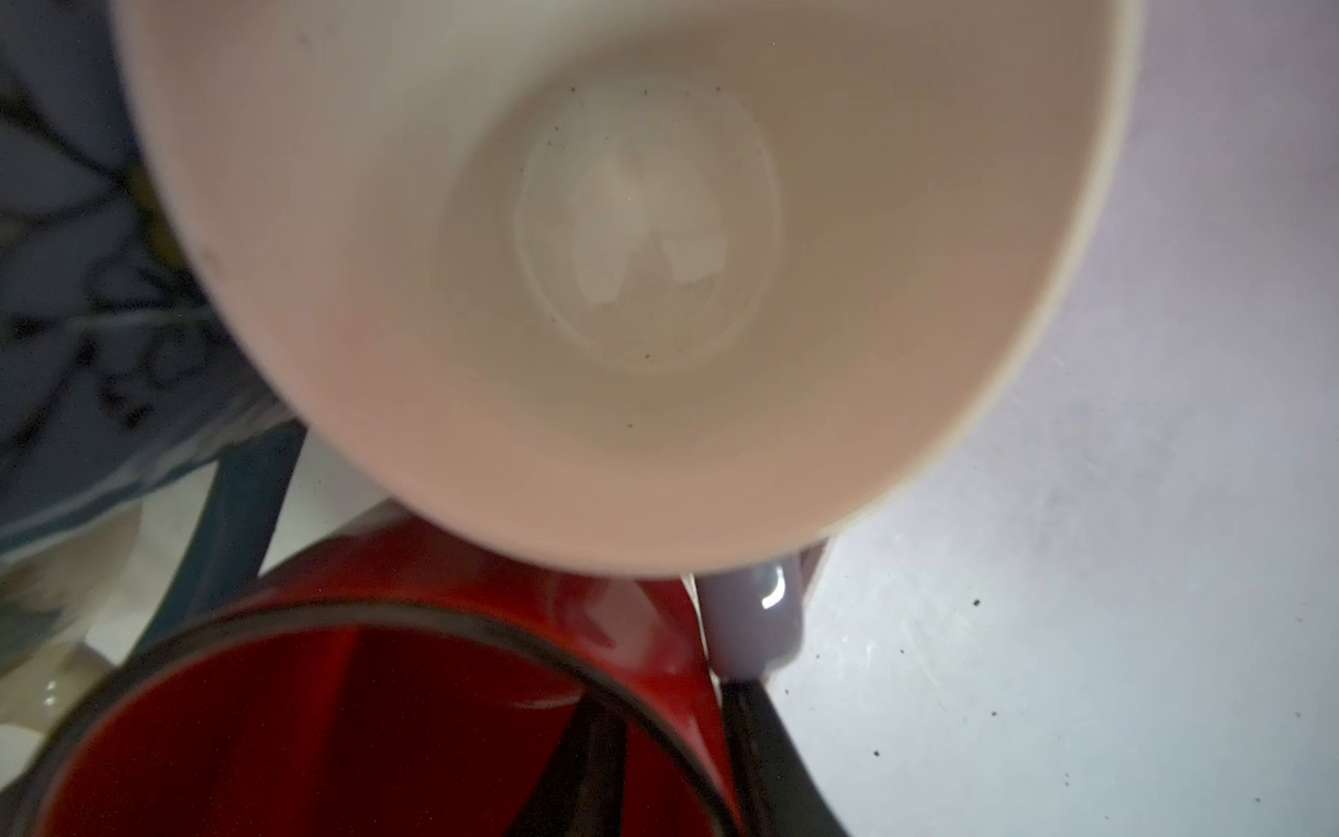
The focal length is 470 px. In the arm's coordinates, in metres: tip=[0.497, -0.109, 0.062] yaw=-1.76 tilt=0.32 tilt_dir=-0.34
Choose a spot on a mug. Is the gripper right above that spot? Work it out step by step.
Mug: at (639, 266)
Going straight down, the gripper lands at: (661, 569)
Offset right in the picture ≈ -0.005 m
Offset up in the picture ≈ 0.081 m
Picture right, in the arm's axes = (cos(yaw), sin(yaw)) = (cos(-1.76), sin(-1.76)) = (-0.188, -0.982)
Picture up, in the arm's axes = (-sin(yaw), cos(yaw)) = (0.982, -0.188)
Move = offset right × picture right + offset up × picture up = -0.005 × (-0.188, -0.982) + 0.081 × (0.982, -0.188) = (0.080, -0.010) m
Target = tip + move = (0.497, -0.109) + (0.080, -0.010) = (0.577, -0.119) m
Length of the move = √(0.080² + (-0.010)²) = 0.081 m
Lined up (within 0.02 m)? 0.081 ≥ 0.02, so no
